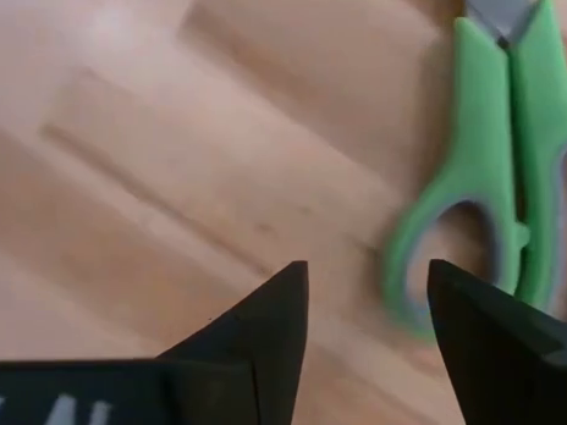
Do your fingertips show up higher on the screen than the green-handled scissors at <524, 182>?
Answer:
no
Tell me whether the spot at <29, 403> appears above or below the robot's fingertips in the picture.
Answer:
below
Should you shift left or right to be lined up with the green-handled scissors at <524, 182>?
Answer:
right
